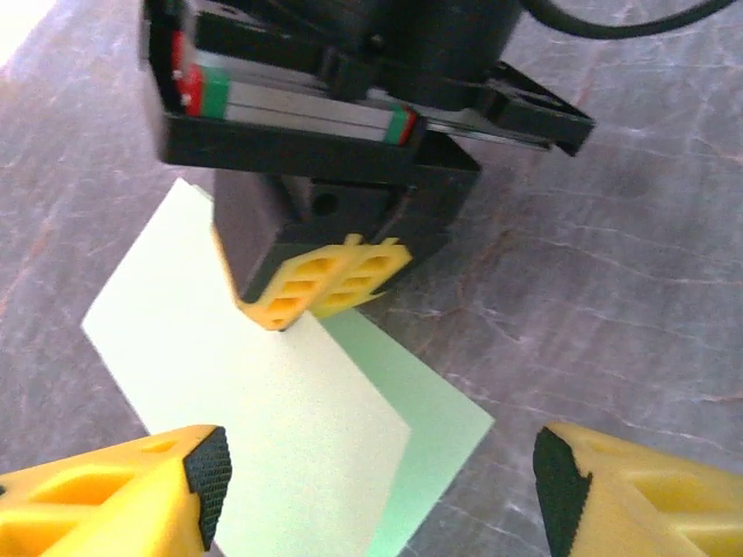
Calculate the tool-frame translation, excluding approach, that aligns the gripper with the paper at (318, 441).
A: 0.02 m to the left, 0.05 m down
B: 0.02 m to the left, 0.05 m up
A
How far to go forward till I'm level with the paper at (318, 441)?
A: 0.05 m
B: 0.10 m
A
